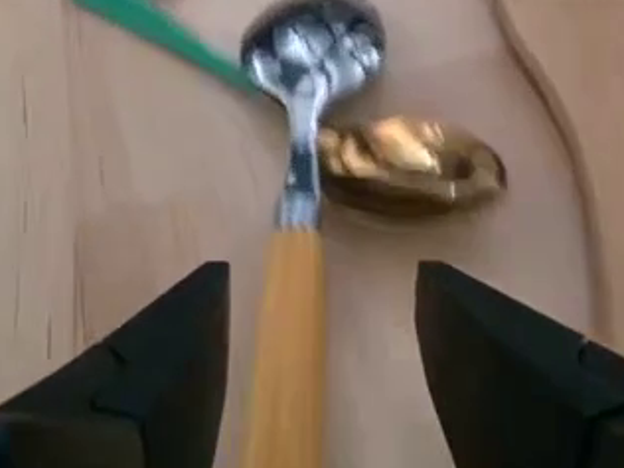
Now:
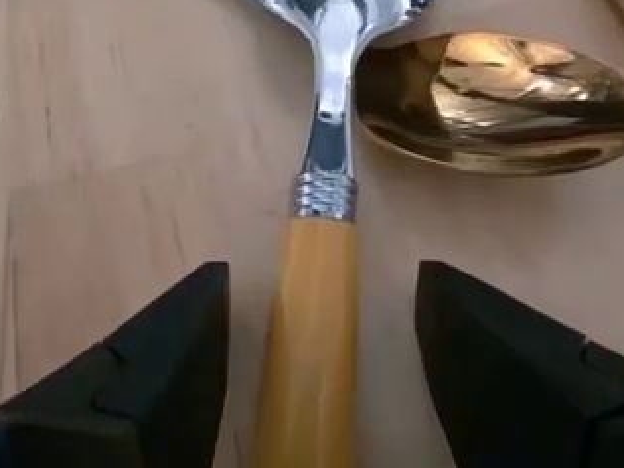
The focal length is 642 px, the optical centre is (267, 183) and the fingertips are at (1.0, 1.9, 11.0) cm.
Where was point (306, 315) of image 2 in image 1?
[285, 316]
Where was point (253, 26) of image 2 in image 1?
[247, 99]
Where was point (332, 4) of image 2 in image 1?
[306, 76]
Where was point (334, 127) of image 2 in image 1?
[305, 162]
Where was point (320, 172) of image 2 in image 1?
[296, 194]
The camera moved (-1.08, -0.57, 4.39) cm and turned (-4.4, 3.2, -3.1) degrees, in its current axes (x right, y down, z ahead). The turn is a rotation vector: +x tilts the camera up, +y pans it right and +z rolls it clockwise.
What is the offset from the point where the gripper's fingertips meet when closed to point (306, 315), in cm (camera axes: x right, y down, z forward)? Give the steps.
In image 1: (285, 316)
Lens distortion: small
Without the rotation = (285, 316) rotated by (4.4, -3.2, 3.1) degrees = (243, 265)
Parallax in x = 243 - 306 = -63 px
Pixels from centre = 243 - 267 = -24 px
Depth = (focal length * move right - pixels from centre * move ahead) / parallax = (642 * (-1.08) - (-24) * 4.39) / (-63) = (-693.36 - (-105.36)) / (-63) = -588 / (-63) = 9.3 cm
Right of the camera = (x - centre x) * depth / focal length = (306 - 267) * 9.3 / 642 = 0.6 cm
Down from the camera = (y - centre y) * depth / focal length = (315 - 183) * 9.3 / 642 = 1.9 cm
From the fingertips = (right, down, depth) - fingertips = (0.6, 1.9, 9.3) - (1.0, 1.9, 11.0) = (-0.4, 0.0, -1.7) cm
If I closed now, would that point be between the fingertips? yes
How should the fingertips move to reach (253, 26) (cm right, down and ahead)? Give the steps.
In image 1: (247, 99)
Lens distortion: small
Without the rotation = (247, 99) rotated by (4.4, -3.2, 3.1) degrees = (217, 46)
Parallax in x = 217 - 253 = -36 px
Pixels from centre = 217 - 267 = -50 px
Depth = (focal length * move right - pixels from centre * move ahead) / parallax = (642 * (-1.08) - (-50) * 4.39) / (-36) = (-693.36 - (-219.5)) / (-36) = -473.86 / (-36) = 13.2 cm
Right of the camera = (x - centre x) * depth / focal length = (253 - 267) * 13.2 / 642 = -0.3 cm
Down from the camera = (y - centre y) * depth / focal length = (26 - 183) * 13.2 / 642 = -3.2 cm
From the fingertips = (right, down, depth) - fingertips = (-0.3, -3.2, 13.2) - (1.0, 1.9, 11.0) = (-1.3, -5.1, 2.2) cm
If I closed now, would that point be between the fingertips? no
